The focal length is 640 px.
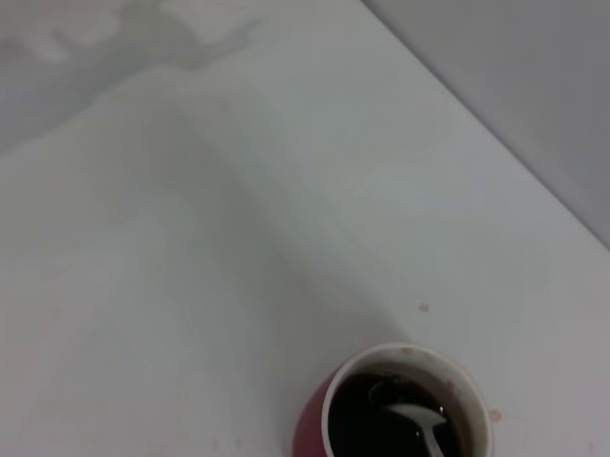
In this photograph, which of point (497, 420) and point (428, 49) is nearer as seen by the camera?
point (497, 420)

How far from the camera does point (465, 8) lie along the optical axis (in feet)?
1.470

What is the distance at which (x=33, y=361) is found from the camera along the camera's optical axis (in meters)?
0.369

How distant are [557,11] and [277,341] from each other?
260 millimetres

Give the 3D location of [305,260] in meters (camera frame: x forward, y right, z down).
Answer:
(0.425, 0.000, 0.021)

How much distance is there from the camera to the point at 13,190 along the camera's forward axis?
1.396 ft

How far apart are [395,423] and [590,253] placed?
0.720 feet

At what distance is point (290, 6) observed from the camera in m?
0.558

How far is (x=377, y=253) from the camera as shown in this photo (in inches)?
17.14

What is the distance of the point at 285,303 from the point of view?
0.407 meters

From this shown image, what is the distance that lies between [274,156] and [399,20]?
0.164 metres

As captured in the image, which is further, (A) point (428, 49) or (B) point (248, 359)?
(A) point (428, 49)

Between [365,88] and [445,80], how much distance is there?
0.066m

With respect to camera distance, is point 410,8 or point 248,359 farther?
point 410,8

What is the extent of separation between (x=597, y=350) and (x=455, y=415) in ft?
0.502

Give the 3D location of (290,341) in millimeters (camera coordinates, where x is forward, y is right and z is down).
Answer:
(394, -9, 69)

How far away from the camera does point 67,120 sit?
0.462 m

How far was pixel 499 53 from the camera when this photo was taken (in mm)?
442

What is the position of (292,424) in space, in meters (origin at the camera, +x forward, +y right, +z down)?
(0.367, -0.007, 0.112)

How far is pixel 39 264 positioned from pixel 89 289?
3.5 centimetres

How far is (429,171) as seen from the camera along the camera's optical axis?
0.479 meters
